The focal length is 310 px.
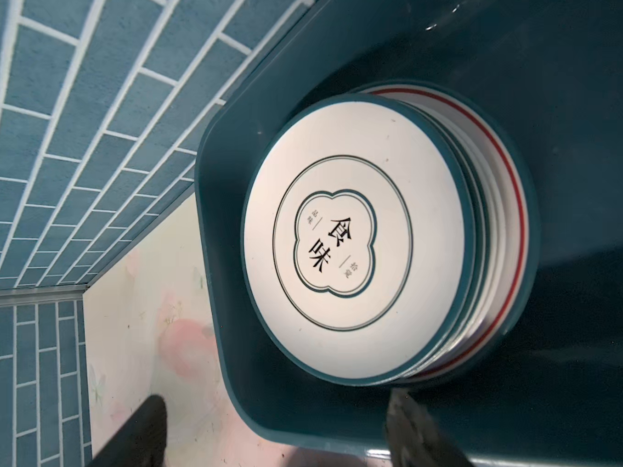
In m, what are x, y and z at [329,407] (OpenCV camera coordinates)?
(0.011, 0.118, 0.229)

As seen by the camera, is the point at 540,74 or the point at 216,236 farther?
the point at 216,236

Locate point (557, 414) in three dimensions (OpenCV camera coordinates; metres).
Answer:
(0.108, 0.076, 0.155)

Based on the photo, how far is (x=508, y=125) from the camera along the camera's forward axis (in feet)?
0.677

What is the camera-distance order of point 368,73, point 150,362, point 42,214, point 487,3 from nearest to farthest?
1. point 487,3
2. point 368,73
3. point 42,214
4. point 150,362

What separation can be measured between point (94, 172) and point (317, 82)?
0.299 meters

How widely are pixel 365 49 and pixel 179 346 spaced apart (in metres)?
0.407

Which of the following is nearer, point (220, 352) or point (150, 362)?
point (220, 352)

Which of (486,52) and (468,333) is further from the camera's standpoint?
(486,52)

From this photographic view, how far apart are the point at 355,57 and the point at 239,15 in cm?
9.8

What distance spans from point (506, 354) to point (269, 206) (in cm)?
18.2

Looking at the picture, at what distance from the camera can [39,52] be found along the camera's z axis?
209mm

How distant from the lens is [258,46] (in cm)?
27.5

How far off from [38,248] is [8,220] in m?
0.128

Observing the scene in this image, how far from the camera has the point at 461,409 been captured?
7.10 inches

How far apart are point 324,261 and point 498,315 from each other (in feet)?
0.345

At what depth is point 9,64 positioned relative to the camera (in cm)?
20.9

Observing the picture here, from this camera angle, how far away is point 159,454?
0.272 feet

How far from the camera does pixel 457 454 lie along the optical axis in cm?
7.4

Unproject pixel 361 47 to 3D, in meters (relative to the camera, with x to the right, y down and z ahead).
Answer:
(0.035, -0.128, 0.234)

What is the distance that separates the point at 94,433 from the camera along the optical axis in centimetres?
62.2

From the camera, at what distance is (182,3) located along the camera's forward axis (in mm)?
218

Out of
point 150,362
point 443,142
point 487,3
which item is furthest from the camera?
point 150,362
